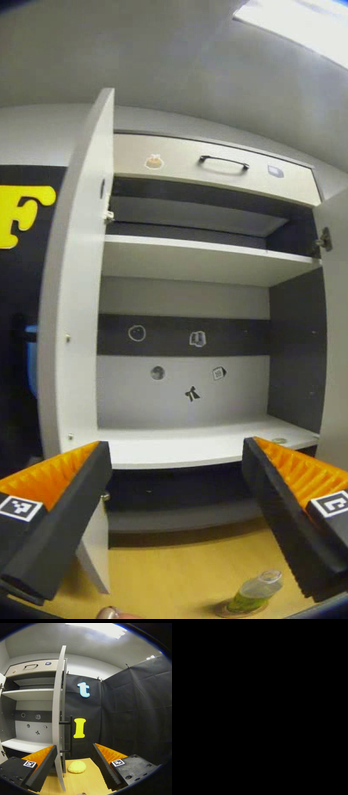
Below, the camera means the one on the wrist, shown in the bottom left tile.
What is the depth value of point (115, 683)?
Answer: roughly 105.3 cm
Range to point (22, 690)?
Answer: roughly 35.5 cm
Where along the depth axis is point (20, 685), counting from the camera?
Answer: roughly 53.5 cm
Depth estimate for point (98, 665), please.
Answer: roughly 163.4 cm
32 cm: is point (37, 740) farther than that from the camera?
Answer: yes
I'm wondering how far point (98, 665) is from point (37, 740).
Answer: roughly 208.7 cm
